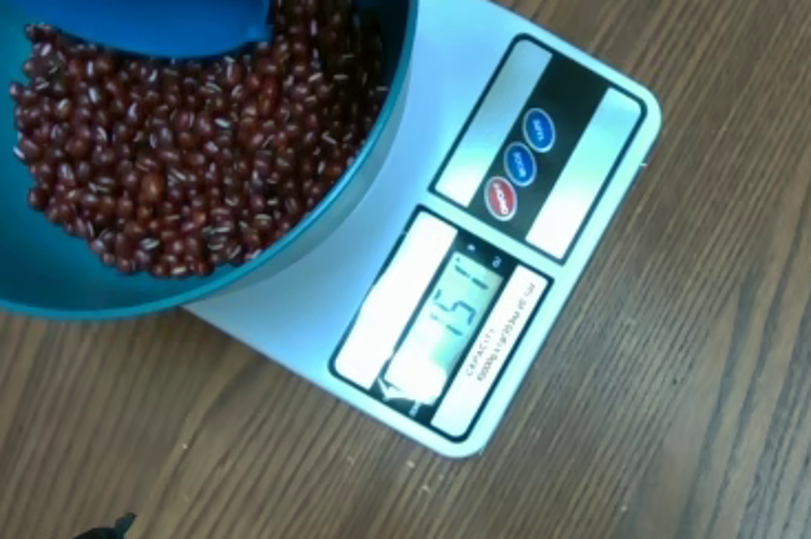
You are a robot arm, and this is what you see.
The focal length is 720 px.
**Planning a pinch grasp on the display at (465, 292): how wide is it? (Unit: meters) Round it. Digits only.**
0.02

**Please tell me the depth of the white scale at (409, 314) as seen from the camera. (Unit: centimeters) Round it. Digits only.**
25

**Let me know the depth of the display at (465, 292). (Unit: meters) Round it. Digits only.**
0.25

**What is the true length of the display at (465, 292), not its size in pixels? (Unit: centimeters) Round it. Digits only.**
5

